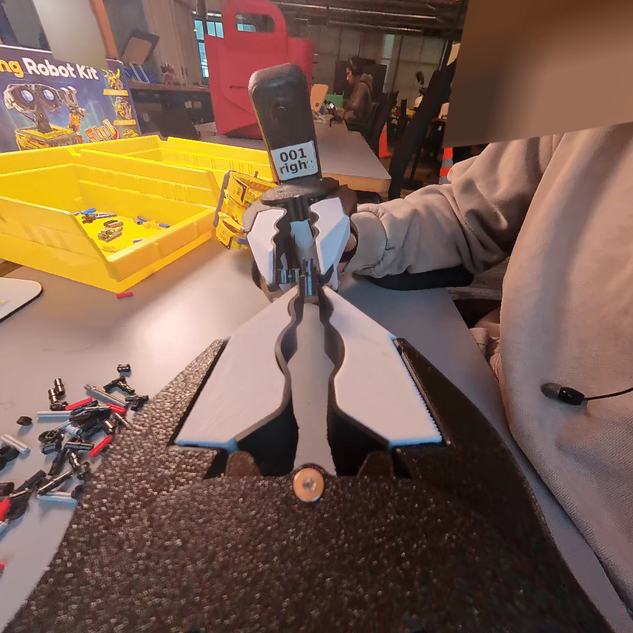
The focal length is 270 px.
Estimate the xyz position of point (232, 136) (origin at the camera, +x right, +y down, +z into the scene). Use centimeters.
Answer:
(-30.1, -64.5, 95.0)

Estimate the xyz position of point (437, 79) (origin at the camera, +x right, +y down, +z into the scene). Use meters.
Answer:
(0.483, -0.942, 1.056)

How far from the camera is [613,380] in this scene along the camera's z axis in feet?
0.566

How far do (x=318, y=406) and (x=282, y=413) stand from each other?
16.7 centimetres

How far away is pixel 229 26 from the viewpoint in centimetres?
76.8

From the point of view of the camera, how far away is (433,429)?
6.7cm

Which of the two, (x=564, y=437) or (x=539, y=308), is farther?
(x=539, y=308)

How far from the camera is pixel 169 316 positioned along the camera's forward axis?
0.300 m

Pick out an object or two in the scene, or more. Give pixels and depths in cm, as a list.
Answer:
- kit box [65, 103]: 46.1 cm
- table [103, 328]: 27.9 cm
- divided bin [113, 219]: 47.6 cm

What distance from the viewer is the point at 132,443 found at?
63 millimetres

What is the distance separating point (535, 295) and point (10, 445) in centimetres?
41.4

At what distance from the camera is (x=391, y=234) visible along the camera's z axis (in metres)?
0.334

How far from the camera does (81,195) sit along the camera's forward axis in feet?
1.594

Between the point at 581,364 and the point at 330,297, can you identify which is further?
the point at 581,364

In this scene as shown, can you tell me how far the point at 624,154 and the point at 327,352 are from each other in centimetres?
26.1

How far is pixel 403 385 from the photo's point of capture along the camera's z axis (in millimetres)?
79

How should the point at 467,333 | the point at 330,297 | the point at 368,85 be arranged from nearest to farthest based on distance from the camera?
1. the point at 330,297
2. the point at 467,333
3. the point at 368,85

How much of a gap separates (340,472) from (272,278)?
145 mm
